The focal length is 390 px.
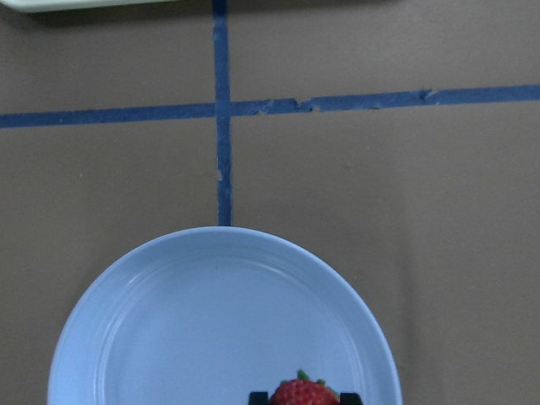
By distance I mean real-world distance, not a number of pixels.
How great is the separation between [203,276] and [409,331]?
0.131m

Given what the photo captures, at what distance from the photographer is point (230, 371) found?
0.809ft

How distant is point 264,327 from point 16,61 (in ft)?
0.831

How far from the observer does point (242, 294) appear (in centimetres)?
24.9

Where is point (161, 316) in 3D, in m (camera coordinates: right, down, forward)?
(-0.069, 0.073, 0.253)

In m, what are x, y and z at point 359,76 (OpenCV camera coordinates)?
(0.058, -0.082, 0.256)

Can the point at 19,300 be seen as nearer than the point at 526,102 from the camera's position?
No

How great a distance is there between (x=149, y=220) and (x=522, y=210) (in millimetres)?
235

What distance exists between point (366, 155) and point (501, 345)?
0.140 m

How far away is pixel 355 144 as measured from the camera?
0.829 feet

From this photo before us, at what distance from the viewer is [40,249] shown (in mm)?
269

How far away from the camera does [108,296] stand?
0.244 meters

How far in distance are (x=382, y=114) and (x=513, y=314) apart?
0.145 metres

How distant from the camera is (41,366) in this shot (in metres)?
0.263

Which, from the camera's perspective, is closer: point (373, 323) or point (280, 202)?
point (373, 323)

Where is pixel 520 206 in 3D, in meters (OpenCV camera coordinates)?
(0.153, 0.002, 0.240)

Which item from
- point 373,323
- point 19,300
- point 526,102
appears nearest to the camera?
point 373,323

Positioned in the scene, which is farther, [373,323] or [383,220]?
[383,220]

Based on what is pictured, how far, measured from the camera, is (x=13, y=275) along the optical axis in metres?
0.269

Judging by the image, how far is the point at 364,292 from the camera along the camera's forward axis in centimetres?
24.5

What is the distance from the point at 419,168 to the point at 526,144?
6.6cm

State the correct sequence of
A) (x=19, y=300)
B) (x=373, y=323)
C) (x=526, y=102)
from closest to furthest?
1. (x=373, y=323)
2. (x=526, y=102)
3. (x=19, y=300)

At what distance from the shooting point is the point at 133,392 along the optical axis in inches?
9.89
